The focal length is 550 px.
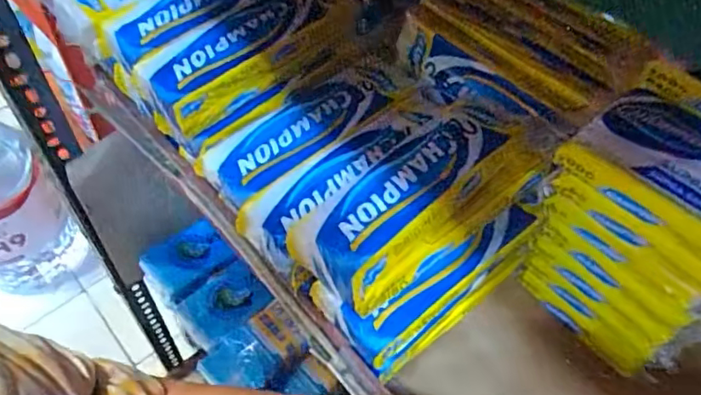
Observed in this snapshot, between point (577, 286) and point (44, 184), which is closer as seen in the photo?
point (577, 286)

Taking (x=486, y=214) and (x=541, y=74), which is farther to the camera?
(x=541, y=74)

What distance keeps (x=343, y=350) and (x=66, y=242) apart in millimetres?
836

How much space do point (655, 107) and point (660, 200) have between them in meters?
0.053

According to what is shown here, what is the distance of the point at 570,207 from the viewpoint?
0.309 metres

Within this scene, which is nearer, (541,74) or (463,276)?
(463,276)

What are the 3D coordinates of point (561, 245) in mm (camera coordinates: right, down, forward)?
(120, 27, 328)

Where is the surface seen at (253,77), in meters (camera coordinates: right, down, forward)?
(-0.062, -0.077, 0.350)

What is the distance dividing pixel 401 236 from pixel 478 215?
0.176 ft

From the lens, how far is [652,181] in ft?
0.858

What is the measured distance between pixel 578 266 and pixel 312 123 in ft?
0.590

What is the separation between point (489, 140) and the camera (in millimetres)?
316

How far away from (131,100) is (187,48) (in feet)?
0.320

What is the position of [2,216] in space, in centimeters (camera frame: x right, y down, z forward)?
(-60.5, 3.4, 91.9)

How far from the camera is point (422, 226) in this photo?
0.278 m

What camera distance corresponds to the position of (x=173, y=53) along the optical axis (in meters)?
0.340

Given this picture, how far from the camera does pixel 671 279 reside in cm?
28.4

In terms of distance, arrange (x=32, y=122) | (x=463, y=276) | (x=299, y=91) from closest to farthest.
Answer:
(x=463, y=276)
(x=299, y=91)
(x=32, y=122)

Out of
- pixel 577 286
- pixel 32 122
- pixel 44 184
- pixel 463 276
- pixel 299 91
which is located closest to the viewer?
pixel 463 276

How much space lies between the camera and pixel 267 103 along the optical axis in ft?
1.195

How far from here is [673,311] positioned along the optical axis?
29.2cm

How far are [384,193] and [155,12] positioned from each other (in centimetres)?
20.2

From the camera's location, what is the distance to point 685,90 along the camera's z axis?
0.931ft
